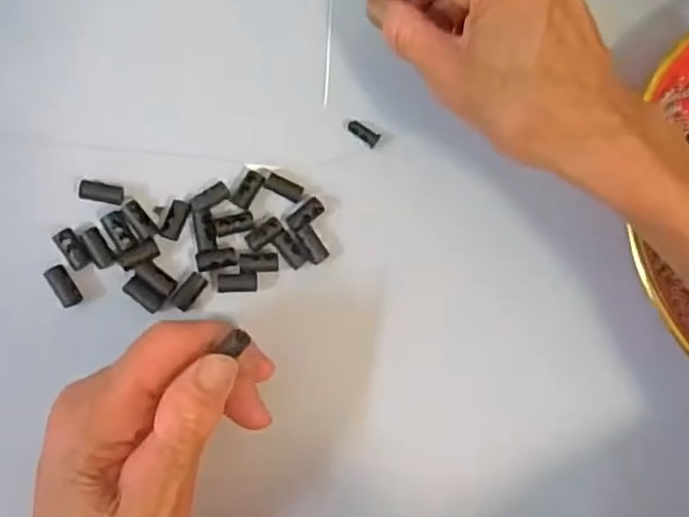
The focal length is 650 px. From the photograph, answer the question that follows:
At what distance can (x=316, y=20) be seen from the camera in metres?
0.33

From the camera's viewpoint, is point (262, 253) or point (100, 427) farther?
point (262, 253)

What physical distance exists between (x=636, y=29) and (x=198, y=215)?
0.876 feet

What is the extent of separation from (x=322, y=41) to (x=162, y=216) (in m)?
0.12

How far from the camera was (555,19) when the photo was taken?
9.33 inches

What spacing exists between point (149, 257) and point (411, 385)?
0.472 ft

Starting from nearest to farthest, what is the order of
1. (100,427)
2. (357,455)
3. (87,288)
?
(100,427)
(87,288)
(357,455)

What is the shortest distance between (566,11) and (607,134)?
48 millimetres

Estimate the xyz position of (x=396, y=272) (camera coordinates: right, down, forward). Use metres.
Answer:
(0.026, 0.007, 0.320)

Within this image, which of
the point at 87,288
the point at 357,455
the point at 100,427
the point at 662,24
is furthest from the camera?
the point at 662,24

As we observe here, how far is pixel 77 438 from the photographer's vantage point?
220 millimetres

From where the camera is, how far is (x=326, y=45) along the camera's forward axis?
0.32 m

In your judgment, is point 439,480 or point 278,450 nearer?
point 278,450

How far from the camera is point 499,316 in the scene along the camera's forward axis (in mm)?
338

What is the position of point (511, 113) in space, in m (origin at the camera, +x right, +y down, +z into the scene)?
(0.064, -0.055, 0.245)

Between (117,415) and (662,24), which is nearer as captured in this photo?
(117,415)

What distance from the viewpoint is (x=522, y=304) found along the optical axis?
33.6cm

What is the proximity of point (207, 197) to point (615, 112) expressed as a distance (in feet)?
0.57

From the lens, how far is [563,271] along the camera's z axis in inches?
13.09

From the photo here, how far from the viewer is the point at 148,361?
231 mm

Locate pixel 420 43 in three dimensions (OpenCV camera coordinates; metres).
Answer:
(0.032, -0.091, 0.272)

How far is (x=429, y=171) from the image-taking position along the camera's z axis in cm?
32.1

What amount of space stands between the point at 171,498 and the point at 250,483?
0.07m
